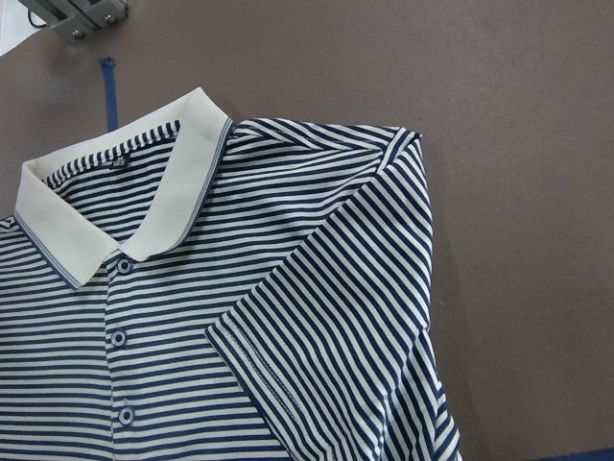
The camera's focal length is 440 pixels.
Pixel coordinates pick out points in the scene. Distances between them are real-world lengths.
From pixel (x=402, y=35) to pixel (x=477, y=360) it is 8.2 inches.
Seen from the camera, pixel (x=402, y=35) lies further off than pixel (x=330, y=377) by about 1.9 inches.
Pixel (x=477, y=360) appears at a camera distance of 9.4 inches.
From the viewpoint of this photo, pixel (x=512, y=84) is 10.4 inches away.
